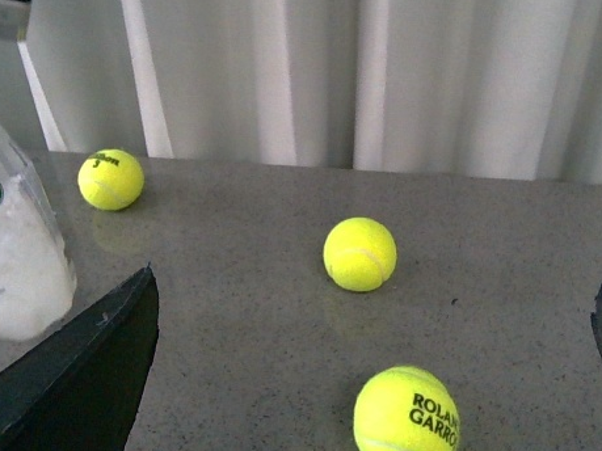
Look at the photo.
- The tennis ball at <407, 428> within 52 cm of the fingers' ends? Reply YES or NO.
= YES
